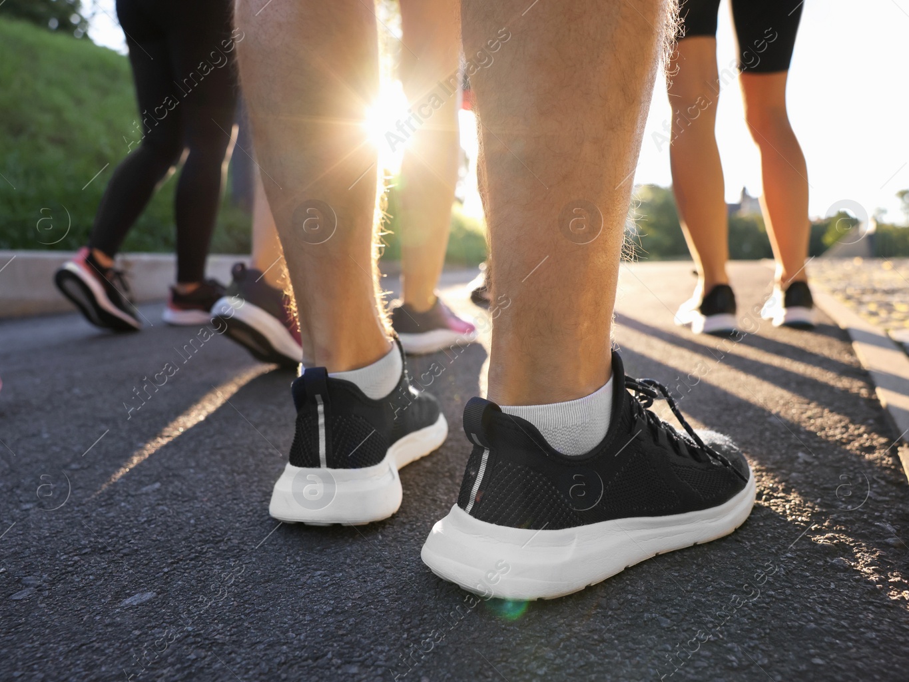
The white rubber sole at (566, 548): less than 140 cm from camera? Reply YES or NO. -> YES.
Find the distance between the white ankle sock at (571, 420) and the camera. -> Maybe 59.5 cm.
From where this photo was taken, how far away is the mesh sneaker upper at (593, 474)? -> It's roughly 60.9 cm from the lens.
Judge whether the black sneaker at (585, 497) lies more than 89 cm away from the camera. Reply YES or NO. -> NO.
